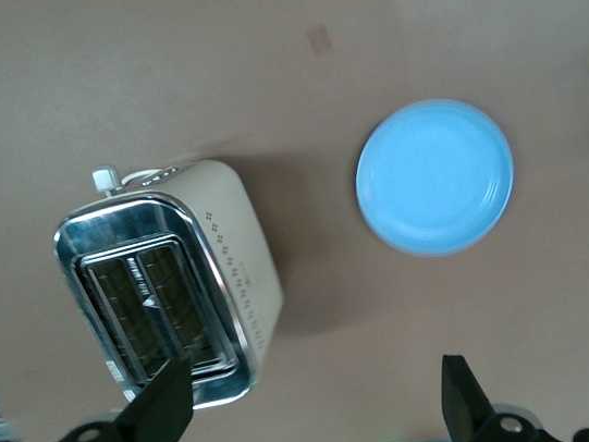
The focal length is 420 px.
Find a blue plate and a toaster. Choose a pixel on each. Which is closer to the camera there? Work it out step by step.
Blue plate: at (436, 162), depth ≈ 54.9 cm
Toaster: at (167, 265), depth ≈ 43.1 cm
Comparison: 43.1 < 54.9
Answer: toaster
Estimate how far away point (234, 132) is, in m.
0.551
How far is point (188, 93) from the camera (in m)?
0.538
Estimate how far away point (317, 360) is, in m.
0.650
